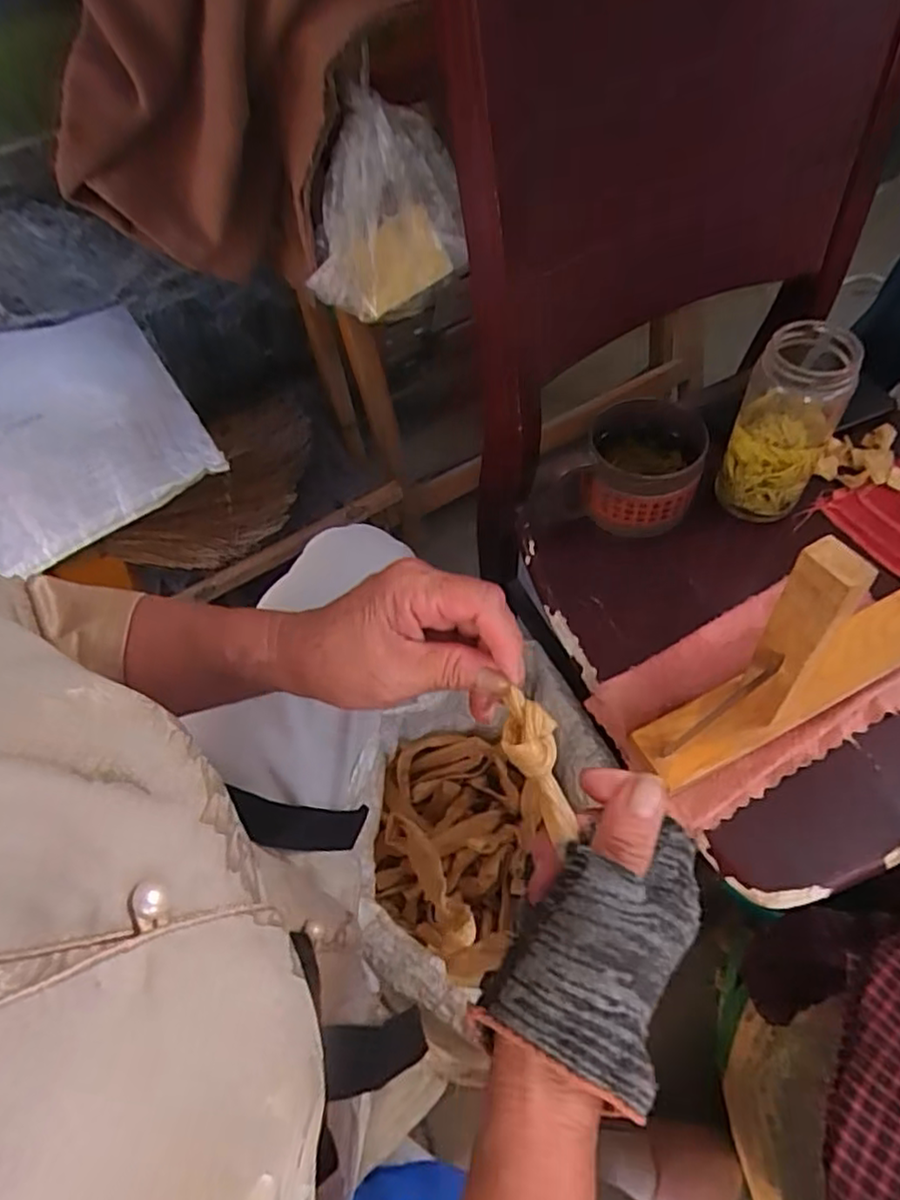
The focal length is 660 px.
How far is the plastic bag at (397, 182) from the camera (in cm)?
63.4
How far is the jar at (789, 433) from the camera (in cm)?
52.8
